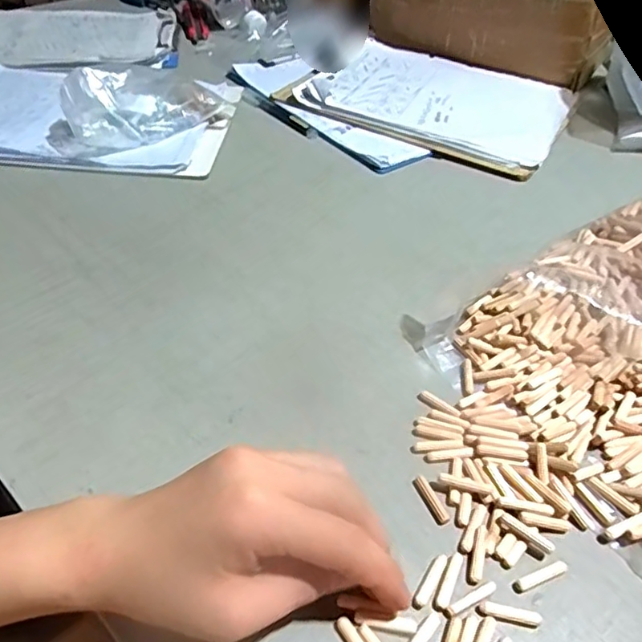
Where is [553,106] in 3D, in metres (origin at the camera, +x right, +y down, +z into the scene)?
(0.295, -0.273, 0.714)

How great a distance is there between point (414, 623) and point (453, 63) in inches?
29.30

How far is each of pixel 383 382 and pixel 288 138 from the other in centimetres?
36.4

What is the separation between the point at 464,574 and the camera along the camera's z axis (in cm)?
29.3

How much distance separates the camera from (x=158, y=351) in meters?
0.40

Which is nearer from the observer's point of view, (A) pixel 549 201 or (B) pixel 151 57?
(A) pixel 549 201

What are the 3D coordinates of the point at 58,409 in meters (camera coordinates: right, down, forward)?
(-0.169, 0.057, 0.362)

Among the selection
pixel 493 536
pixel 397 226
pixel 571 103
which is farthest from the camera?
pixel 571 103

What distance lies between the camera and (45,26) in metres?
0.87

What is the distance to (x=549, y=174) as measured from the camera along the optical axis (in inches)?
23.82

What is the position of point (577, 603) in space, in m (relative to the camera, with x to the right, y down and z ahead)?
(0.131, 0.144, 0.287)

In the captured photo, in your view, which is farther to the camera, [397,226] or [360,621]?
[397,226]

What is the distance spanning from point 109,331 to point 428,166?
14.73 inches

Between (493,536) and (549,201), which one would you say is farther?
(549,201)

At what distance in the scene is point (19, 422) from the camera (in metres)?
0.35

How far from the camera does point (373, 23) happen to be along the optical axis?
0.83 m

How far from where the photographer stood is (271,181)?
56.9 cm

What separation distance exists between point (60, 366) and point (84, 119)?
0.32 meters

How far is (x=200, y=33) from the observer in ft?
2.81

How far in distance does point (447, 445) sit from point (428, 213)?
26.3 centimetres

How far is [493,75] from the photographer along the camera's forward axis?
775mm

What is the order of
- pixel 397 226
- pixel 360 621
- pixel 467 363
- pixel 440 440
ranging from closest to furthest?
pixel 360 621 → pixel 440 440 → pixel 467 363 → pixel 397 226

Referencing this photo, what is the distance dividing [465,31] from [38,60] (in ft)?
1.92
